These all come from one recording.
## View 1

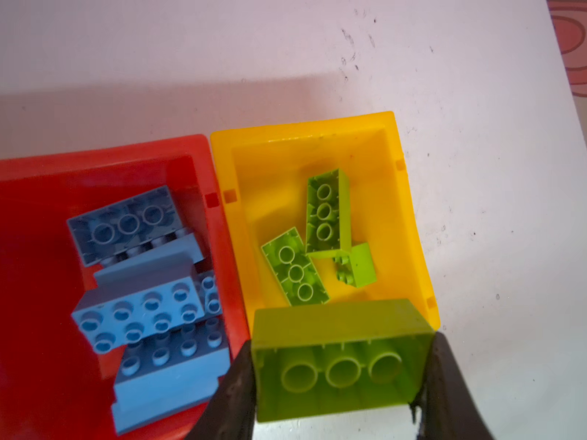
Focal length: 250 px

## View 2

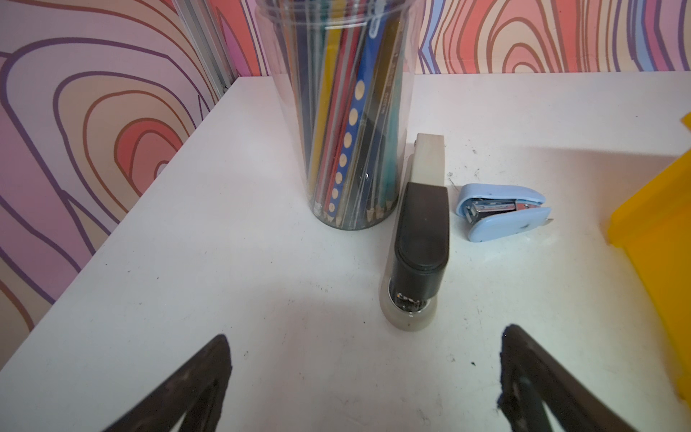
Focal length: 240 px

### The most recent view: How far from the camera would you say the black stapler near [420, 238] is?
Approximately 5.0 inches

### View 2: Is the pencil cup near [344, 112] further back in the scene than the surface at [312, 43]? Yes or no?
Yes

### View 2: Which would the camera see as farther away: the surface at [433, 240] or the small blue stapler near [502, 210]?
The small blue stapler near [502, 210]

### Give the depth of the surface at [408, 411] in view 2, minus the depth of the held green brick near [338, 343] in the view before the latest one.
1.7 inches

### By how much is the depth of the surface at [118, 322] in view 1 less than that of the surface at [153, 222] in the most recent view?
2.9 inches

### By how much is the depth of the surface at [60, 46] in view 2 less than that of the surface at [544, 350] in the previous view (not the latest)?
2.4 inches

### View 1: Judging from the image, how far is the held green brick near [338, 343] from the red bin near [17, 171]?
Approximately 6.2 inches

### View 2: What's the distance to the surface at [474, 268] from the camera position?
Approximately 6.9 inches

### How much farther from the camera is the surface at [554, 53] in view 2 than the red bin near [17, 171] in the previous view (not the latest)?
8.9 inches

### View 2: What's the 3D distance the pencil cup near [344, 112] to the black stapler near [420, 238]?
Approximately 3.0 inches

